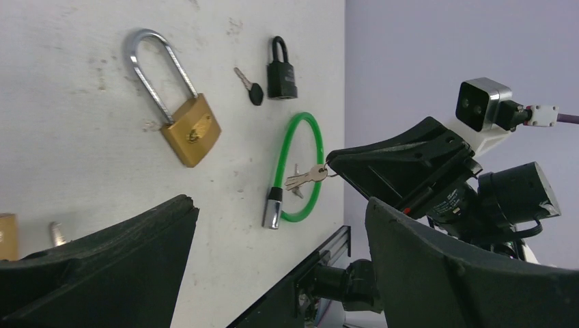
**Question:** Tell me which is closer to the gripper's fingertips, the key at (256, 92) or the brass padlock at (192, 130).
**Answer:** brass padlock

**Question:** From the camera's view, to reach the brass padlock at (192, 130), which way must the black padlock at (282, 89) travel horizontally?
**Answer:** left

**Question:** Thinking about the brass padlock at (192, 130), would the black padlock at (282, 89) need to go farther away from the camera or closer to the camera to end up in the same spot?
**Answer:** closer

